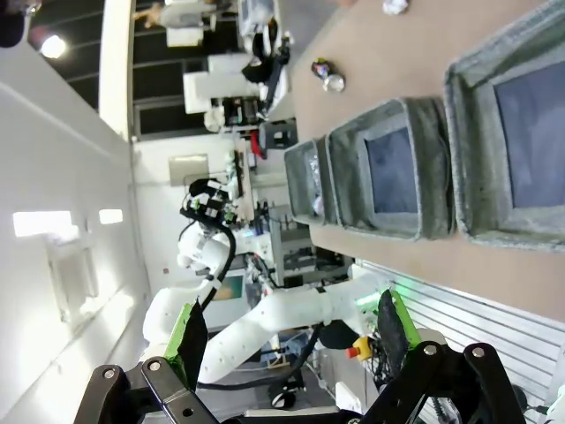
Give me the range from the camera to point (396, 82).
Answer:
53.8 centimeters
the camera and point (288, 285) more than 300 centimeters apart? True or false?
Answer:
False
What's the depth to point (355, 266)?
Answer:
114.9 centimeters
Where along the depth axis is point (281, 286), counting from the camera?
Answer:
238.4 centimeters
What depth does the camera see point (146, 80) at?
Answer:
474.7 centimeters
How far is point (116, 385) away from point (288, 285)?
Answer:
243.0 centimeters
